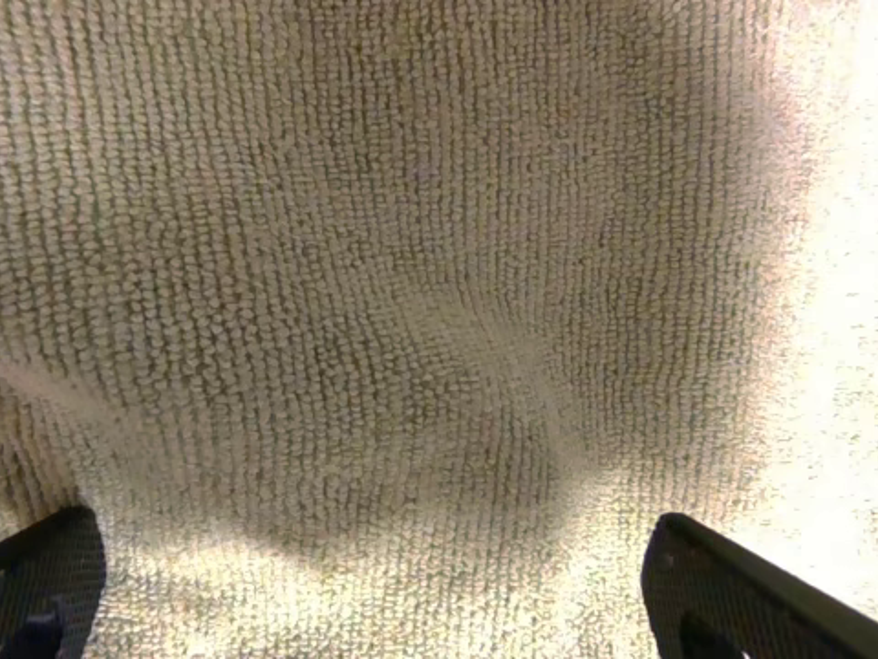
Q: If I wanted my jaws lined up with the cloth at (388, 290), how far would I slide sideways in cm?
A: right: 0.4 centimetres
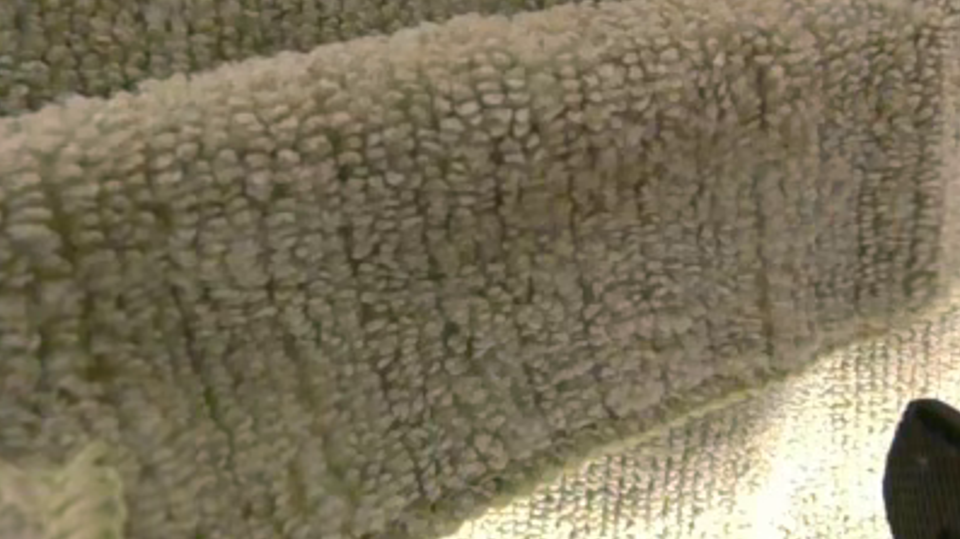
Q: If I wanted my jaws lined up with the cloth at (434, 119), how far would I slide sideways in cm?
A: left: 0.7 centimetres
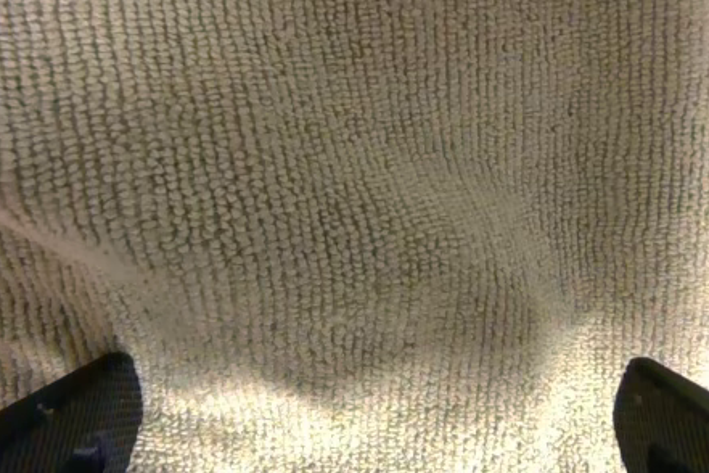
Q: If I wanted my jaws lined up with the cloth at (388, 161), how far would I slide sideways in cm?
A: right: 0.4 centimetres
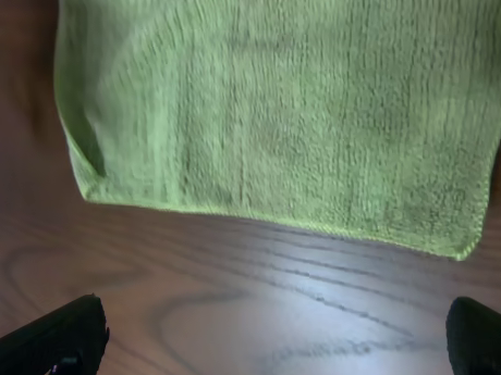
Q: If I wanted my jaws lined up with the lime-green cloth at (302, 113), how far would I slide sideways in cm?
A: right: 1.6 centimetres
